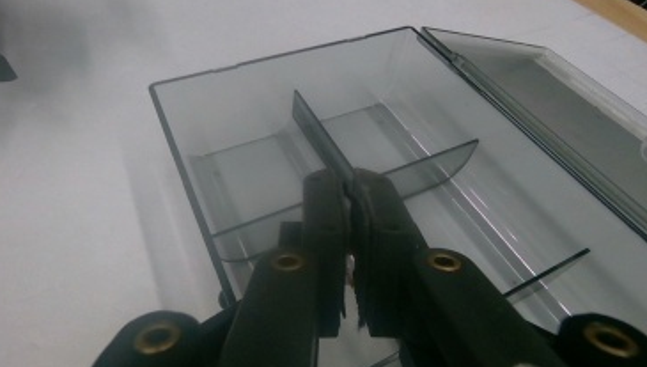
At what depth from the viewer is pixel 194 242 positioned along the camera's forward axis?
15.4cm

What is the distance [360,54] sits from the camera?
0.589ft

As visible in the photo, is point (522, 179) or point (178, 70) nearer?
point (522, 179)

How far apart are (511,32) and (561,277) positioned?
19.7 cm

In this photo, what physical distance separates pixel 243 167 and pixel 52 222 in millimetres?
82

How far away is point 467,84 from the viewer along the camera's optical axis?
163 millimetres

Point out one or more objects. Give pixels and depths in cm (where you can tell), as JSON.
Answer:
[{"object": "tray", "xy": [181, 146]}, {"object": "thin upright divider", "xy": [319, 139], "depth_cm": 17.0}]

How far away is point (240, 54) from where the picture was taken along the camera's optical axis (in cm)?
23.7

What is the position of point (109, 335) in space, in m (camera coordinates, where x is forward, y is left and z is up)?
(0.129, 0.074, -0.053)

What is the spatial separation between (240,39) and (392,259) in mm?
212

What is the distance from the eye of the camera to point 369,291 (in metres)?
0.081

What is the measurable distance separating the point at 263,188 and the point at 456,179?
8.9cm

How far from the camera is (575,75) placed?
9.79 inches

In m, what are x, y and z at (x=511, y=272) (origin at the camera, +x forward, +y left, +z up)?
(0.154, -0.075, -0.035)

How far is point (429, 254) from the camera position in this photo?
73 mm

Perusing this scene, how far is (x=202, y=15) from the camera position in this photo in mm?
264

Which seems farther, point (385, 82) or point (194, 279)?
point (385, 82)

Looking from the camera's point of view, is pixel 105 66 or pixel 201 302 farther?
pixel 105 66
